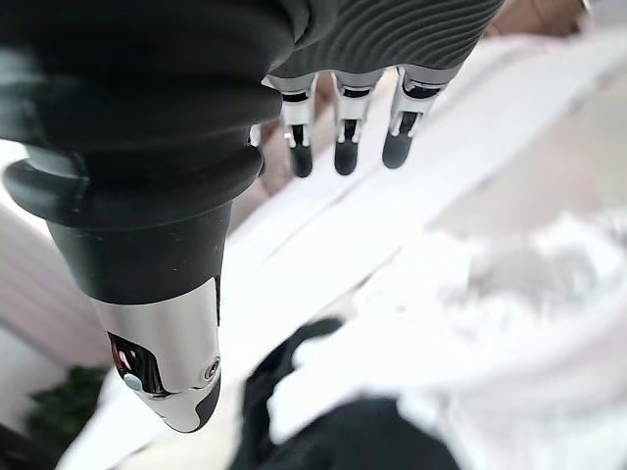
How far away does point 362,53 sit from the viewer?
0.087m

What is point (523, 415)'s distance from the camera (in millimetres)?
199

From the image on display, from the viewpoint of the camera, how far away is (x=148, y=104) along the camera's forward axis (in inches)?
1.75

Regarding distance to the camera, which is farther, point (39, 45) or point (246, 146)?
point (246, 146)

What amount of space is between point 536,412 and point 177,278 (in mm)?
243

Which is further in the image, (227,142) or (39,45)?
(227,142)

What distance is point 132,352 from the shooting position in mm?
70

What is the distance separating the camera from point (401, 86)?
0.457 feet

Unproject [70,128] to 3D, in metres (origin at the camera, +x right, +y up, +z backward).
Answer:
(-0.032, 0.017, -0.043)

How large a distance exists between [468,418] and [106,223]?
24.1 cm

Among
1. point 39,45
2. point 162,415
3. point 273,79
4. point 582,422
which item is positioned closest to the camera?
point 39,45

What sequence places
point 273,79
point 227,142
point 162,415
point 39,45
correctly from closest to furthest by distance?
point 39,45 < point 227,142 < point 162,415 < point 273,79

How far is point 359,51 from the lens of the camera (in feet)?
0.281

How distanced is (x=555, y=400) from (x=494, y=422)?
0.041 m

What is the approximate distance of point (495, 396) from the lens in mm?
209

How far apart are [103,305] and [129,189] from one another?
0.095 feet

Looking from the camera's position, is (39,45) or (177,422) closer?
(39,45)

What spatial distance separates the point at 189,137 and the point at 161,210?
13 millimetres

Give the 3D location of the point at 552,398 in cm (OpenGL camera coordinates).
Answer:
(16.3, -9.6, -19.9)

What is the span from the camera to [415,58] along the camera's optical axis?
92mm

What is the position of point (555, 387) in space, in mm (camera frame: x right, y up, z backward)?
(167, -90, -201)

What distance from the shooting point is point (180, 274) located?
63 millimetres

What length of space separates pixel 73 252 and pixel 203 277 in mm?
24
